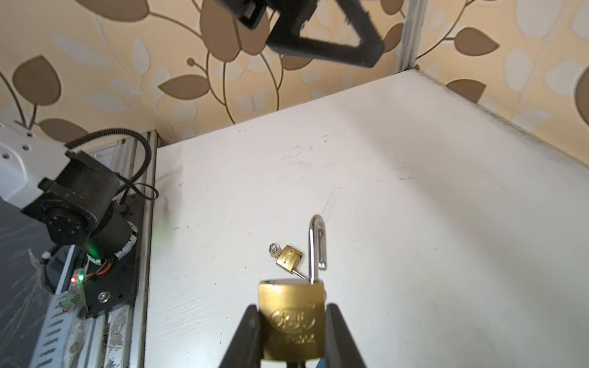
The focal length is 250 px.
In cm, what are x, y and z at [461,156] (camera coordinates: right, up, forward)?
(30.6, 4.8, 45.9)

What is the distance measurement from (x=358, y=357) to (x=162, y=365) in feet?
1.05

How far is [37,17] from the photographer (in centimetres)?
42.9

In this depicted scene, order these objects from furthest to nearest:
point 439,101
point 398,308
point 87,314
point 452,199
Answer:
point 439,101 → point 452,199 → point 87,314 → point 398,308

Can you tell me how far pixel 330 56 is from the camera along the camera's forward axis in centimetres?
16.2

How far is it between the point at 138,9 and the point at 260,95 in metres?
0.30

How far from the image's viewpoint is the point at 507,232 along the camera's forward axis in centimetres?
35.4

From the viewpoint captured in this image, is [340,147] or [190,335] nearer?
[190,335]

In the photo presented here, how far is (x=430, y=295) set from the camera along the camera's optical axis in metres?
0.31

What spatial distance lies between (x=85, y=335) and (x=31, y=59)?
1.585ft

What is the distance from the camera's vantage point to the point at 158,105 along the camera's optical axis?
587 mm

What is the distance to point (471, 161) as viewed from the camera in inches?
17.59

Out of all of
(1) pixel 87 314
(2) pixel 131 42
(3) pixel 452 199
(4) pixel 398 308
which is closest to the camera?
(4) pixel 398 308

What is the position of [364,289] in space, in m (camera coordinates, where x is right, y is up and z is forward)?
(0.090, -0.125, 0.324)

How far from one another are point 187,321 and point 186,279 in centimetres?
5.5

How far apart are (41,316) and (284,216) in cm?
35.3

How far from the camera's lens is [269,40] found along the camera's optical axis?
0.17 metres

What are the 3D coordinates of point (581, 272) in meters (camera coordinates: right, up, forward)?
(0.352, -0.102, 0.309)

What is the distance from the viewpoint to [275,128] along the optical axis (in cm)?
57.7

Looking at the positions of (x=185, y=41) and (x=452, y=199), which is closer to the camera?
(x=452, y=199)

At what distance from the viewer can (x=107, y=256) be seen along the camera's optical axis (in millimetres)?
368

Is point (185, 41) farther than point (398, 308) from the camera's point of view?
Yes

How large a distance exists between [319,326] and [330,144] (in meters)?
0.46
